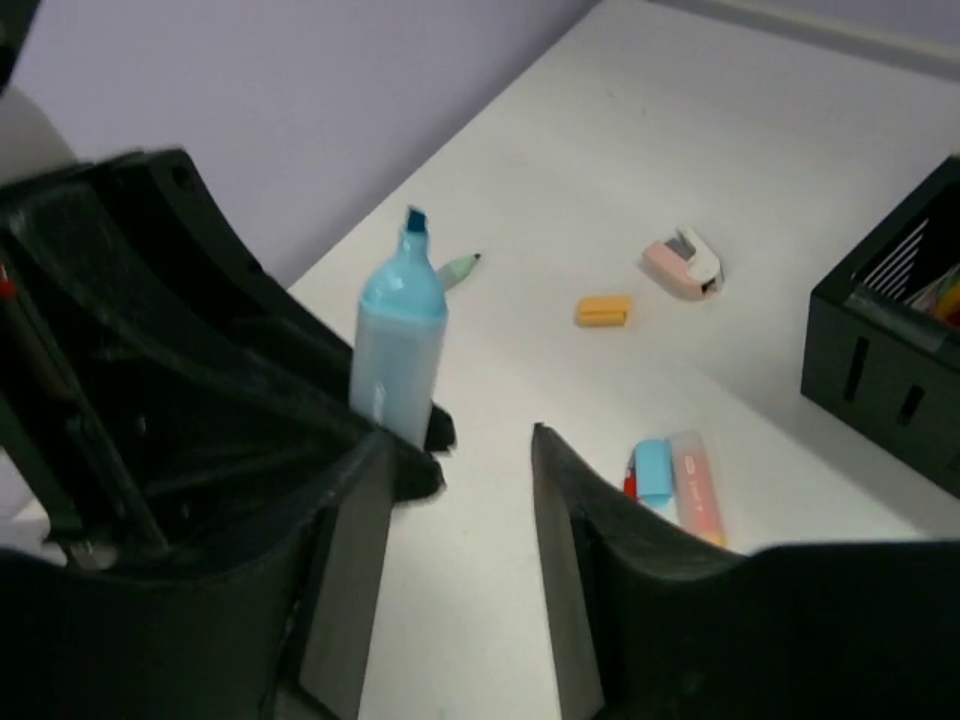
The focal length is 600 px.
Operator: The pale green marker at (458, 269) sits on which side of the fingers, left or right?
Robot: left
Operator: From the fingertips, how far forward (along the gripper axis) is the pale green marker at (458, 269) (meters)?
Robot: 0.360 meters
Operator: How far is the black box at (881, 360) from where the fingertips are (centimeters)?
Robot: 25.6 centimeters
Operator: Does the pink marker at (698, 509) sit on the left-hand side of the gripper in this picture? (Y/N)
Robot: N
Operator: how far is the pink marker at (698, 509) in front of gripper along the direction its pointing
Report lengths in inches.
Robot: 3.7 inches
